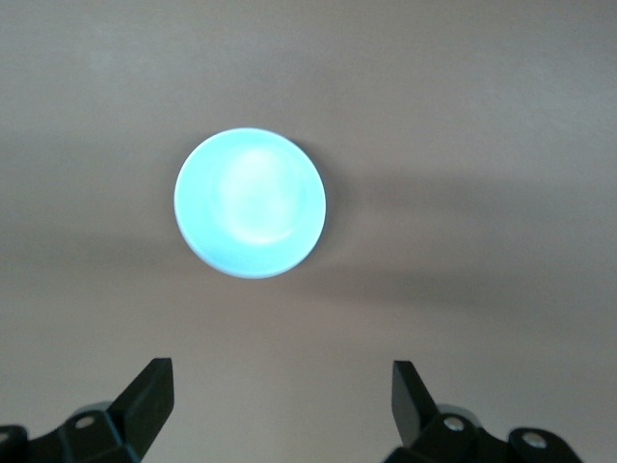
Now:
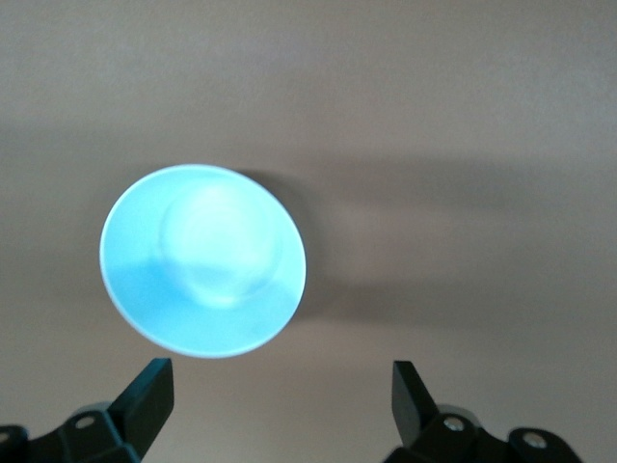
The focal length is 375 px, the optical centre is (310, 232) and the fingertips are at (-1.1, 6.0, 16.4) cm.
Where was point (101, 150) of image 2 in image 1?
[171, 121]
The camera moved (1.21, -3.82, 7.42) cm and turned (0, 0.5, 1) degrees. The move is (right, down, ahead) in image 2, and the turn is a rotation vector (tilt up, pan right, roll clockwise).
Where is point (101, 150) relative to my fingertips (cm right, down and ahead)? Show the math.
Same point in image 1: (171, 121)
Lens distortion: small
With the camera's turn undone = (171, 121) rotated by (0, -0.5, -1) degrees = (165, 123)
Shift in x = 165 − 101 = 64 px
Pixels from centre = 165 − 310 = -145 px
Depth = (focal length × move right − pixels from centre × move ahead) / shift = (375 × 1.21 − (-145) × 7.42) / 64 = (453.75 − (-1075.9)) / 64 = 1529.65 / 64 = 23.9 cm
Right of the camera ≈ -13.5 cm
Down from the camera ≈ -5.3 cm
From the fingertips = (right, down, depth) − fingertips = (-13.5, -5.3, 23.9) − (-1.1, 6.0, 16.4) = (-12.4, -11.3, 7.5) cm
Between the fingers? no
